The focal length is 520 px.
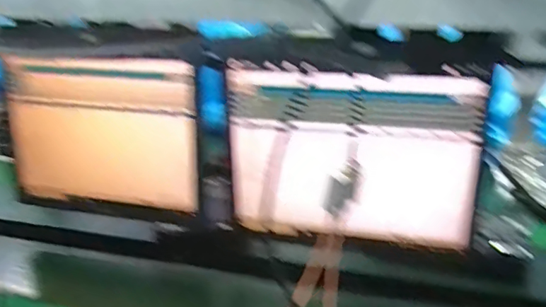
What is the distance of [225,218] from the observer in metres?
0.855

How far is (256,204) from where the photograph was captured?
2.664ft

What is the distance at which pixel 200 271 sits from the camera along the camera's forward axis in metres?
0.831

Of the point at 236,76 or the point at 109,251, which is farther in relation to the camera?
the point at 109,251

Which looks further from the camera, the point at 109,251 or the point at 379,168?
the point at 109,251

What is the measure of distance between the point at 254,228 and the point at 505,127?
0.707 meters

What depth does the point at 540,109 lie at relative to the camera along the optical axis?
1.192 meters

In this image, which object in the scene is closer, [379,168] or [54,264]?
[379,168]

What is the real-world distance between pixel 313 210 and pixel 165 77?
0.991ft

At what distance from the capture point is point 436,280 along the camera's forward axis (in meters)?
0.833

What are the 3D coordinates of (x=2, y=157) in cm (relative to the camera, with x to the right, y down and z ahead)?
(-61.6, 0.9, 118.5)

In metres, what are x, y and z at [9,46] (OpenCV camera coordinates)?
(-0.265, -0.108, 0.523)

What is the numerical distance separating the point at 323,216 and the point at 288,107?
0.174m

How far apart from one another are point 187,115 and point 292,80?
0.600 feet

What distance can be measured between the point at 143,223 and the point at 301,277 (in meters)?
0.275

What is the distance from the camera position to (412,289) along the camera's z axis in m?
0.840

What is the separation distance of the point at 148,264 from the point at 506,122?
2.839 feet

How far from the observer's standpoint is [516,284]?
809 mm

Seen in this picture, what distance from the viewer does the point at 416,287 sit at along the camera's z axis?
2.746ft

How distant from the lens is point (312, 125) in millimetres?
737

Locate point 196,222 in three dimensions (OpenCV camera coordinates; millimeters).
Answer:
(-127, 114, 862)
